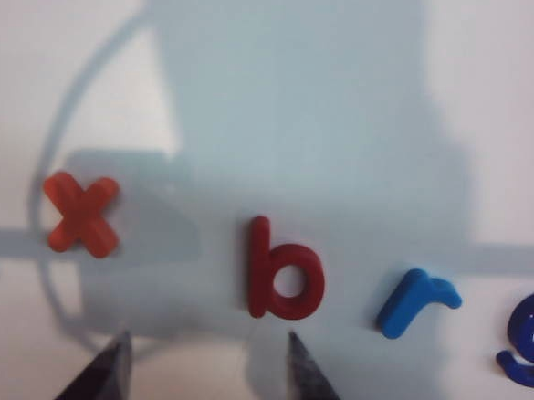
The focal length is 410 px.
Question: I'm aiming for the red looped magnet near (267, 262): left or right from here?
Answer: right

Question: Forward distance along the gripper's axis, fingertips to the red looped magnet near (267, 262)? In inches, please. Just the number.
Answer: 1.3

